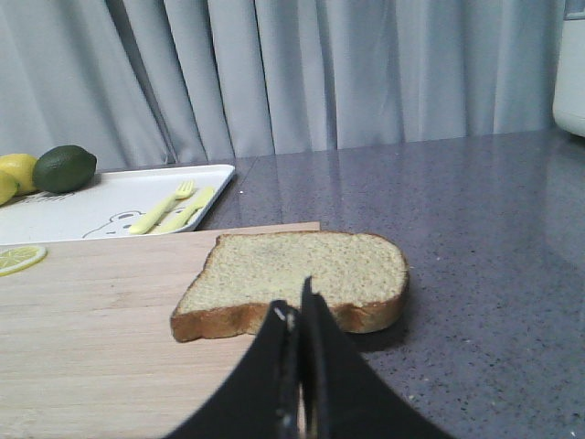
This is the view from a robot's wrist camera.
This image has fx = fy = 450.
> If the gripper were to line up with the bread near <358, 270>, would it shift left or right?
I'd say right.
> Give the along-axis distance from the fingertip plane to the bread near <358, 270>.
About 16.1 cm along the axis.
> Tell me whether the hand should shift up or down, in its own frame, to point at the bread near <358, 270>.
You'd move down.
